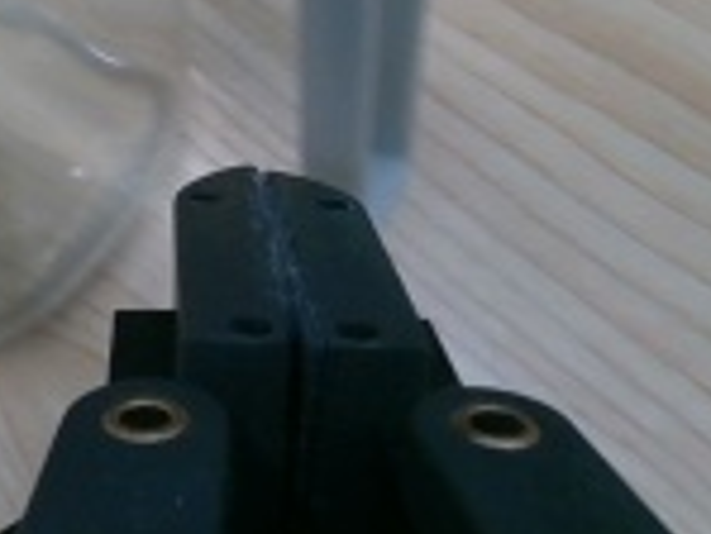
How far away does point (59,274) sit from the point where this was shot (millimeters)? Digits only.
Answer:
161
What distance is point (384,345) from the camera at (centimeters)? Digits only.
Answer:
8.1
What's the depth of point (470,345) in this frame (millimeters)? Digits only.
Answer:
162
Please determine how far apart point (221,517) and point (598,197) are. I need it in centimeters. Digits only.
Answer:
12.9
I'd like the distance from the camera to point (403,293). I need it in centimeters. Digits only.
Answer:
8.9
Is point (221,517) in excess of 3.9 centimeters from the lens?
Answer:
Yes
